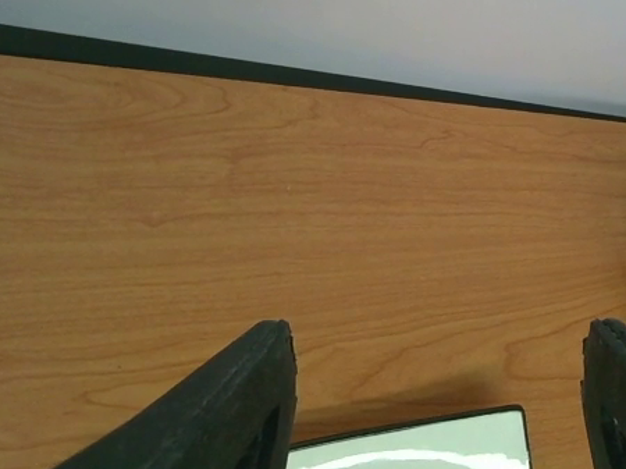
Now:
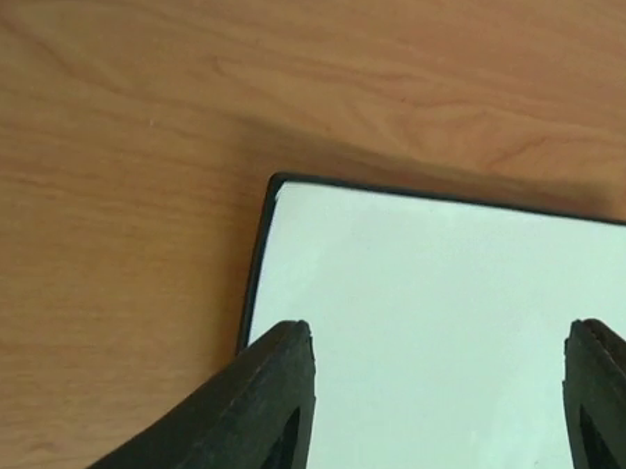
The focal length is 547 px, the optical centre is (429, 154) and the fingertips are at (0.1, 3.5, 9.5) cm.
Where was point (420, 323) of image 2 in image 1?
out of view
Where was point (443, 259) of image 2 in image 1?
out of view
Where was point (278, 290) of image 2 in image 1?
out of view
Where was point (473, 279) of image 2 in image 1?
out of view
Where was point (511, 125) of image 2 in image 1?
[365, 351]
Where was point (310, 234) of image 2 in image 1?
out of view
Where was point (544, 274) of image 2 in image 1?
out of view
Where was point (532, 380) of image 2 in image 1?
out of view
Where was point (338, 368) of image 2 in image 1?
out of view
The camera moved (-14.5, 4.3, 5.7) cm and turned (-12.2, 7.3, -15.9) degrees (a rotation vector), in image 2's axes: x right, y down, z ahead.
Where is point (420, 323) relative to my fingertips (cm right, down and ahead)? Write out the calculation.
Match in image 1: out of view, so can't triangulate
Depth ≈ 21.8 cm
Right of the camera = (x - centre x) * depth / focal length = (420 - 429) * 21.8 / 547 = -0.4 cm
Down from the camera = (y - centre y) * depth / focal length = (323 - 154) * 21.8 / 547 = 6.7 cm
From the fingertips = (right, down, depth) - fingertips = (-0.4, 6.7, 21.8) - (0.1, 3.5, 9.5) = (-0.5, 3.2, 12.3) cm
Is that point where the fingertips would close? no
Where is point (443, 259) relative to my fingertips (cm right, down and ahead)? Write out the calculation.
Match in image 1: out of view, so can't triangulate
Depth ≈ 22.5 cm
Right of the camera = (x - centre x) * depth / focal length = (443 - 429) * 22.5 / 547 = 0.6 cm
Down from the camera = (y - centre y) * depth / focal length = (259 - 154) * 22.5 / 547 = 4.3 cm
From the fingertips = (right, down, depth) - fingertips = (0.6, 4.3, 22.5) - (0.1, 3.5, 9.5) = (0.5, 0.8, 13.0) cm
Is that point where the fingertips would close? no
